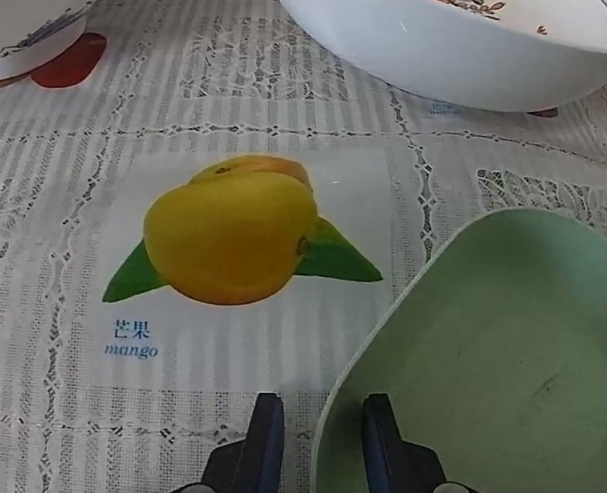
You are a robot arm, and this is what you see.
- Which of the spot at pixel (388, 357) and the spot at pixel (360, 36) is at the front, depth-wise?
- the spot at pixel (388, 357)
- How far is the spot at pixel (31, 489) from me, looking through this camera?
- 10.6 centimeters
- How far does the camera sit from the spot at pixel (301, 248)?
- 15.1 centimeters
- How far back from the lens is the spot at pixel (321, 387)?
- 13.2 centimeters
